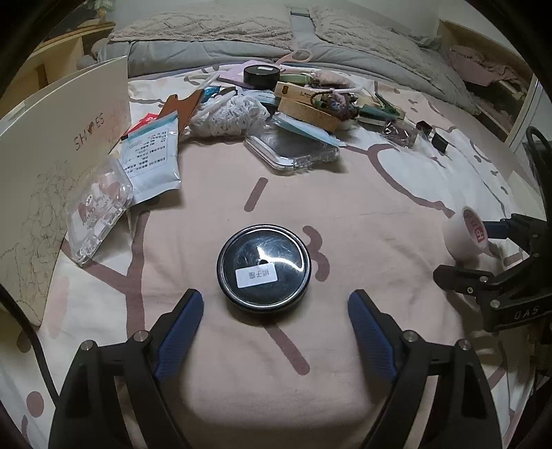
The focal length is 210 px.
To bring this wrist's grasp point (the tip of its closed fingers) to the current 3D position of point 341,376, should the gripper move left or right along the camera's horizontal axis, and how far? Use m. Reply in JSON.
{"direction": "right", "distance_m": 0.032}

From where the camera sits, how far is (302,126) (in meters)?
0.17

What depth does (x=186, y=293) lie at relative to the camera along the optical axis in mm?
99

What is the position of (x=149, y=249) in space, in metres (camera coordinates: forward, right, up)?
(0.120, -0.081, -0.011)

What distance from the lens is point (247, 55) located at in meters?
0.54

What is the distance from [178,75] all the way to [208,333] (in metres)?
0.47

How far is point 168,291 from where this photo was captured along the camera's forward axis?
0.10 metres

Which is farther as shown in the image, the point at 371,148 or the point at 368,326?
the point at 371,148

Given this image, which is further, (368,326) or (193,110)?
(193,110)

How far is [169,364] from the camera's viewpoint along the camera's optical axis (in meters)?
0.06

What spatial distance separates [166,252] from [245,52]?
2.453 feet

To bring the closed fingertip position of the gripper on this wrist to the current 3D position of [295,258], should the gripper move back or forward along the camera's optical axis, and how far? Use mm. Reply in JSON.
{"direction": "back", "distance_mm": 25}

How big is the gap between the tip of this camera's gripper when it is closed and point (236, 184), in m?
0.08

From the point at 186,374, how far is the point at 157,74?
0.79m

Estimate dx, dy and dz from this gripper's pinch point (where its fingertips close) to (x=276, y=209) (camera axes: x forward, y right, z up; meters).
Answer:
(0.015, 0.001, 0.050)

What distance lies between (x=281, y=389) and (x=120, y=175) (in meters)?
0.17

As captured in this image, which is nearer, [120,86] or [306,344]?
[306,344]

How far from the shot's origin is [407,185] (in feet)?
0.59

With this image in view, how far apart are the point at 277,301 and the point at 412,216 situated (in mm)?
136

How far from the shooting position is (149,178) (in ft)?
0.45

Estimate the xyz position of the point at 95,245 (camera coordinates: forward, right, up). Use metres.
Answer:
(0.108, -0.125, -0.009)

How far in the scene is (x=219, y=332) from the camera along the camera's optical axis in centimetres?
9.4

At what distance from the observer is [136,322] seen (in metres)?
0.09

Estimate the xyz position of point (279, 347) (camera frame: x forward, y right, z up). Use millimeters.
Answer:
(92, 2, -55)

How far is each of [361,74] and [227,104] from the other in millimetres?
793
